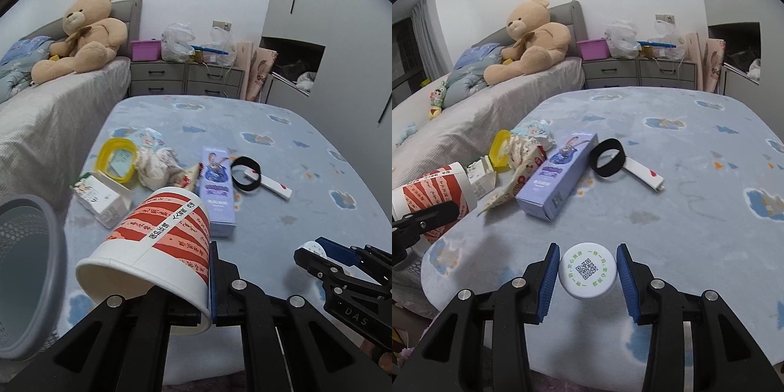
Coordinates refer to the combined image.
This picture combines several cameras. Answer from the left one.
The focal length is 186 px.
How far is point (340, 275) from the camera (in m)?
0.109
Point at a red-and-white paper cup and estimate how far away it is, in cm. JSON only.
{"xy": [167, 229], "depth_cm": 8.7}
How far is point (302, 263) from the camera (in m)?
0.155
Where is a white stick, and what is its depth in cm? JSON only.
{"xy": [272, 186], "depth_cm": 28.9}
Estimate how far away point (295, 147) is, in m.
0.423
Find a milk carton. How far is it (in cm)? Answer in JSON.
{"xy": [101, 199], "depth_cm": 20.7}
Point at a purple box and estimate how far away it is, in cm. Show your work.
Pixel: (218, 193)
Opposite edges: (198, 193), (233, 191)
Apparent span = √((233 − 198)² + (193 − 191)²) = 35 px
Physical span ≈ 4.6 cm
Depth = focal length × physical span ÷ apparent span = 186 × 4.6 ÷ 35 = 24.4 cm
